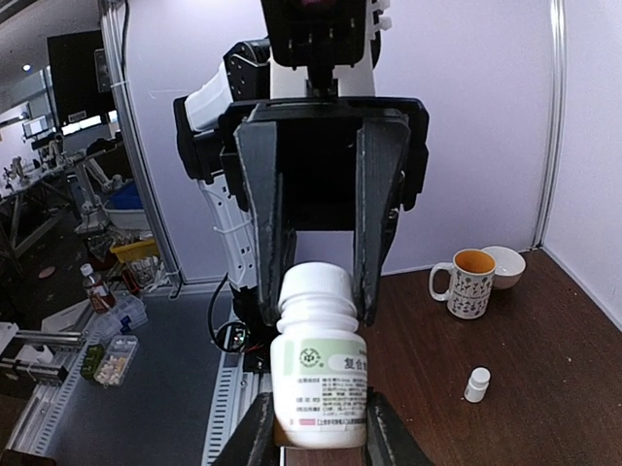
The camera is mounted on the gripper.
1. If the bottle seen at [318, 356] were pushed to the white bowl seen at [510, 262], would it move closer to the viewer or farther from the viewer?
a) farther
b) closer
a) farther
2. Moving the bottle horizontally to reach the white bowl seen at [510, 262]: right or left?
a) right
b) left
a) right
3. Does the bottle stay within the width that fits between gripper fingers opened to 7 cm?
a) Yes
b) No
a) Yes
